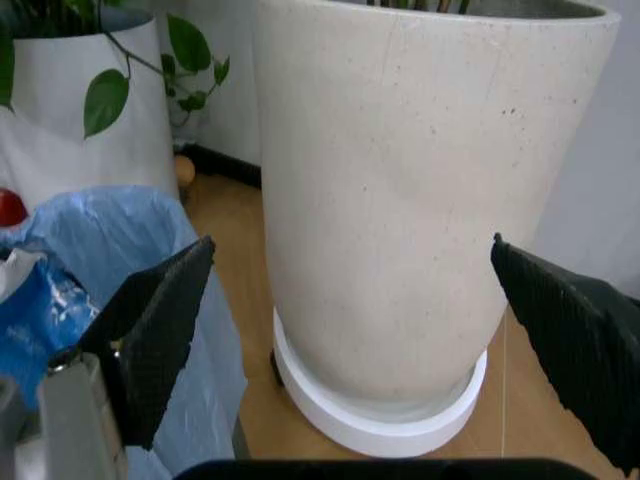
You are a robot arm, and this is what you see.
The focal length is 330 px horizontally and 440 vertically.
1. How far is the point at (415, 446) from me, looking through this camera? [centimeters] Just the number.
45.6
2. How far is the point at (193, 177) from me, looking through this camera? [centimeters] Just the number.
110.0
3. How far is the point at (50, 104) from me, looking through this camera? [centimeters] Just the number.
60.4
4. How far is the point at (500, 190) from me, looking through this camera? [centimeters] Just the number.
28.6
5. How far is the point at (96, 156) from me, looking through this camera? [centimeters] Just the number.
67.6
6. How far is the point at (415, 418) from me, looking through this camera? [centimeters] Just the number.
45.0
